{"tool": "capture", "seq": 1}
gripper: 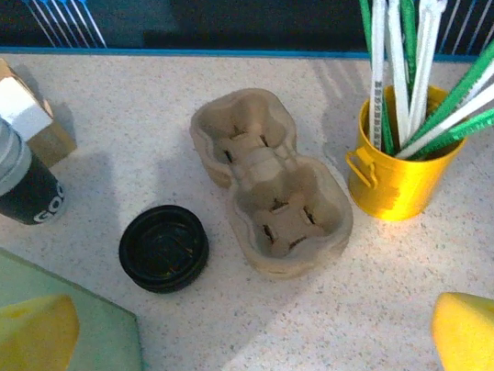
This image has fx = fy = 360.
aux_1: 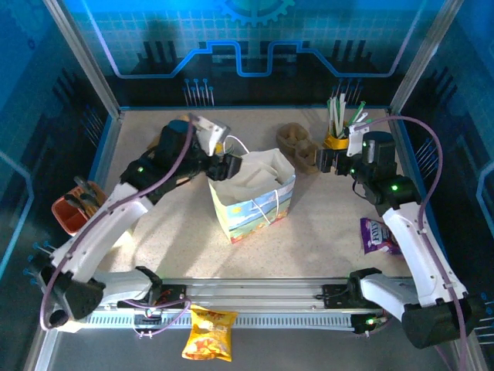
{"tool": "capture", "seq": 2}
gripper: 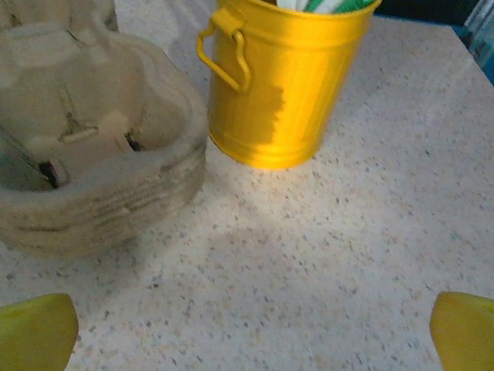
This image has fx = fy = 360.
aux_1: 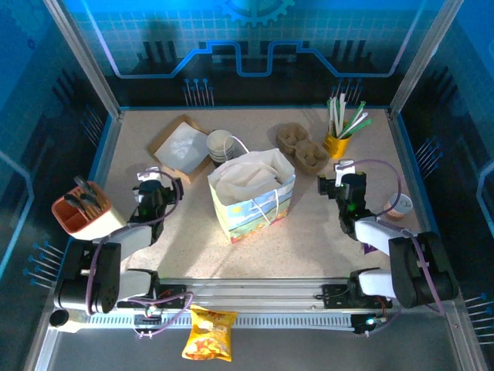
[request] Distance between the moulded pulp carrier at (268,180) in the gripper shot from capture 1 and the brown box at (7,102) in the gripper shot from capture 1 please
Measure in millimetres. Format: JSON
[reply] {"estimate_mm": 474}
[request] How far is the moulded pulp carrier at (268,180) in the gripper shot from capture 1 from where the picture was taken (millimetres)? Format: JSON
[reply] {"estimate_mm": 353}
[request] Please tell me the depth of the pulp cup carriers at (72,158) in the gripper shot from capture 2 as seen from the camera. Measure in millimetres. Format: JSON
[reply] {"estimate_mm": 190}
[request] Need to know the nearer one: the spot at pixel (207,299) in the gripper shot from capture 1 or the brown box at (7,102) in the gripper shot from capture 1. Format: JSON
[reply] {"estimate": "spot at pixel (207,299) in the gripper shot from capture 1"}
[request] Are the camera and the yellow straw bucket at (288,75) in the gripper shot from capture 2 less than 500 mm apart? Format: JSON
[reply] {"estimate": true}
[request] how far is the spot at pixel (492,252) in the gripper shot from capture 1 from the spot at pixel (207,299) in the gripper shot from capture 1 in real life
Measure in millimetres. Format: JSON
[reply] {"estimate_mm": 294}
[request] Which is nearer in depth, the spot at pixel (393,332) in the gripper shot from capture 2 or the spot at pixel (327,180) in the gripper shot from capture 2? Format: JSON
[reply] {"estimate": "spot at pixel (393,332) in the gripper shot from capture 2"}
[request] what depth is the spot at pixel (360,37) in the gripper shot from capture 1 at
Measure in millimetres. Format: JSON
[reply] {"estimate_mm": 528}
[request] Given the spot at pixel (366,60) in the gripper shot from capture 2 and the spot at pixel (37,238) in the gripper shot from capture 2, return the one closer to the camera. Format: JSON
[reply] {"estimate": "spot at pixel (37,238) in the gripper shot from capture 2"}
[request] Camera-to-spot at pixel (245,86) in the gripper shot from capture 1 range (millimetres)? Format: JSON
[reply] {"estimate_mm": 530}
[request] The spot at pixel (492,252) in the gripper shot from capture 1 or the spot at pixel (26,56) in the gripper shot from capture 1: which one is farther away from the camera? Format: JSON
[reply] {"estimate": "spot at pixel (26,56) in the gripper shot from capture 1"}
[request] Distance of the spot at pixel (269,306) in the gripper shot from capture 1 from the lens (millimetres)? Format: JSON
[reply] {"estimate_mm": 363}
